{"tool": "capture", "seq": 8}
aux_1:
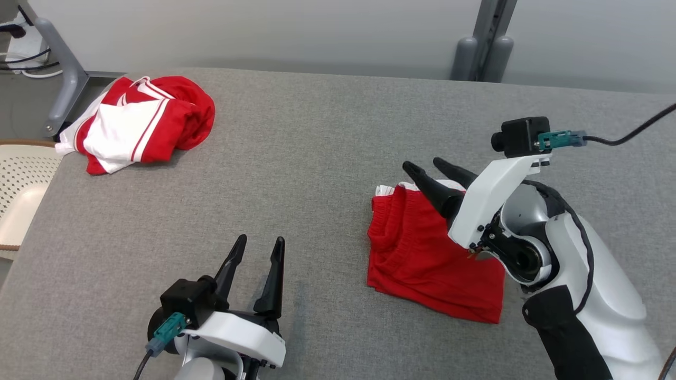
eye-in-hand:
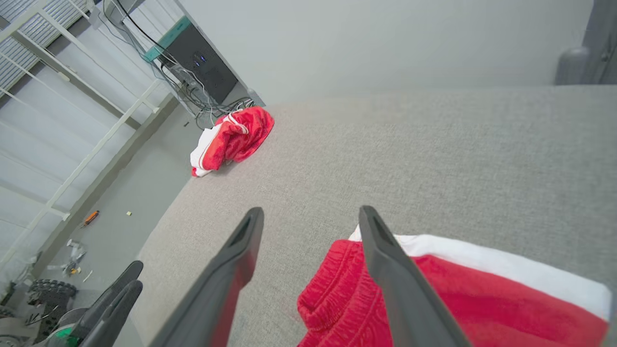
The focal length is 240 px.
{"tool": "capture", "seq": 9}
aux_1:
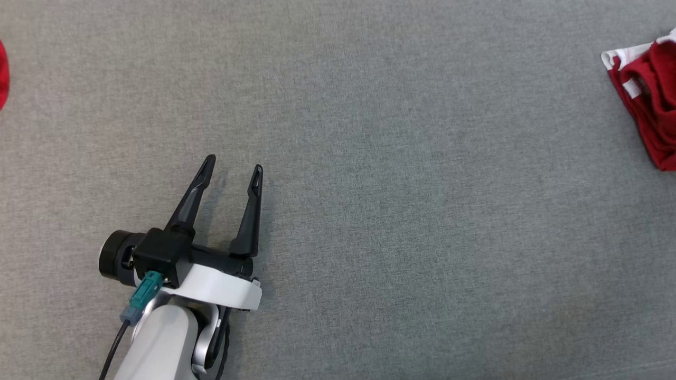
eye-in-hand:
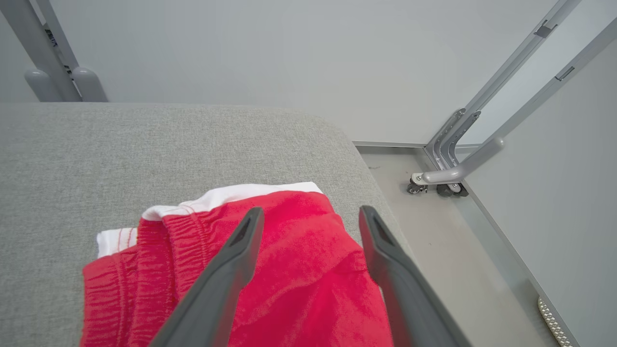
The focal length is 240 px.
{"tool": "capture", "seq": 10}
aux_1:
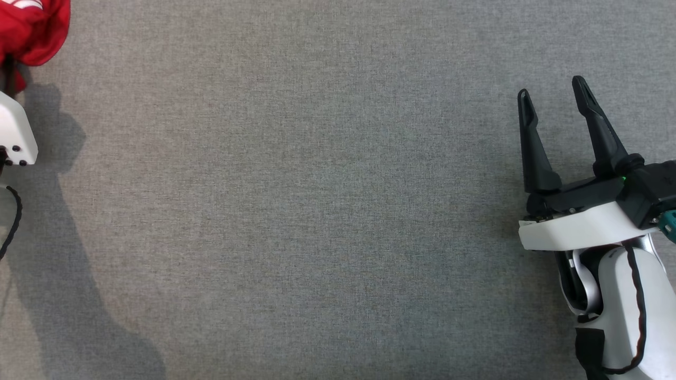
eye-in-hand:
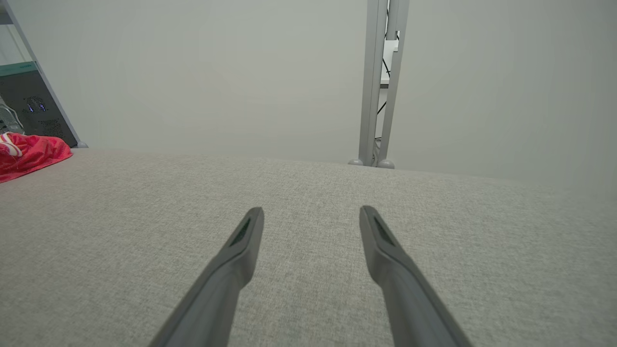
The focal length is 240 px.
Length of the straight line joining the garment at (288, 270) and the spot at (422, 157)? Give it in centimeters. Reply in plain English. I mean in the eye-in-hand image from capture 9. The distance is about 91.9 cm.
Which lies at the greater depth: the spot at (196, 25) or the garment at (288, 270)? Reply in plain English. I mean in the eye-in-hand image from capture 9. That's the spot at (196, 25).
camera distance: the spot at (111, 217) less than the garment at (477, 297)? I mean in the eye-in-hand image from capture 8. no
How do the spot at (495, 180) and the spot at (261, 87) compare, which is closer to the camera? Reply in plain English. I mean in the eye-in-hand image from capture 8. That's the spot at (495, 180).
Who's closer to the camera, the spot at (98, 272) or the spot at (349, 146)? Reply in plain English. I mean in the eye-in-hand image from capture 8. The spot at (349, 146), by the look of it.
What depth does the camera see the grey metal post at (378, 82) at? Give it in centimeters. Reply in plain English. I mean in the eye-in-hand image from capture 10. Looks like 49.1 cm.
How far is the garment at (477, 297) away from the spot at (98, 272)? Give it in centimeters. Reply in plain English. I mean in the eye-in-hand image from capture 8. They're about 184.7 cm apart.
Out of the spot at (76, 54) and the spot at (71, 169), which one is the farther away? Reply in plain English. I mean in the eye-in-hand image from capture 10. I'd go with the spot at (76, 54).
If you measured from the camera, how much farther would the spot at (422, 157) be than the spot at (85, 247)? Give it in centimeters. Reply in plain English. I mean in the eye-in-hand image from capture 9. Just about 77.1 cm.
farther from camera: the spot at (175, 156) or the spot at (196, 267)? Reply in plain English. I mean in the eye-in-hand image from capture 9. The farther one is the spot at (175, 156).
